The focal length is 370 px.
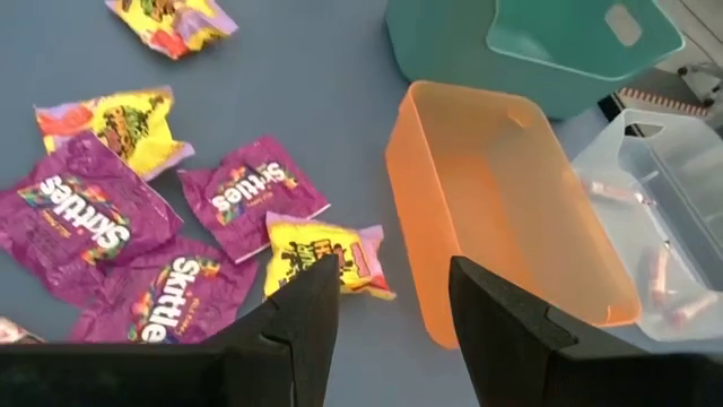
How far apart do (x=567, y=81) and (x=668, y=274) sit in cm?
19.1

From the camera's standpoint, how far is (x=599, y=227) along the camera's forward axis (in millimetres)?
250

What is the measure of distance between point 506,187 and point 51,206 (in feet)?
1.058

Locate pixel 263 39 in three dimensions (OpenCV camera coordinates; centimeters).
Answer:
(-9.0, -15.0, 32.9)

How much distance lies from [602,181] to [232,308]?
324 millimetres

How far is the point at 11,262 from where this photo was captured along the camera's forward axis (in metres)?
0.185

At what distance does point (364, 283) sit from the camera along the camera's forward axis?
0.213 meters

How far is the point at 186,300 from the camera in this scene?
200 mm

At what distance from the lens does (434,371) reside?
0.231m

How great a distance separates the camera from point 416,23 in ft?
1.074

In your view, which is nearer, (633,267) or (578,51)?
(633,267)

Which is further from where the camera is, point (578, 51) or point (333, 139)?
point (578, 51)

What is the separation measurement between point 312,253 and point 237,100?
14.5 centimetres

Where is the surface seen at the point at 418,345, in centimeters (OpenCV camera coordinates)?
(3.5, 9.0, 23.6)

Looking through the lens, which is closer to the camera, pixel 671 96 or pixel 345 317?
pixel 345 317

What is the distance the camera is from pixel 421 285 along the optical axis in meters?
0.246

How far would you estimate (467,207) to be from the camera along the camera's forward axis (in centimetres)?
31.1
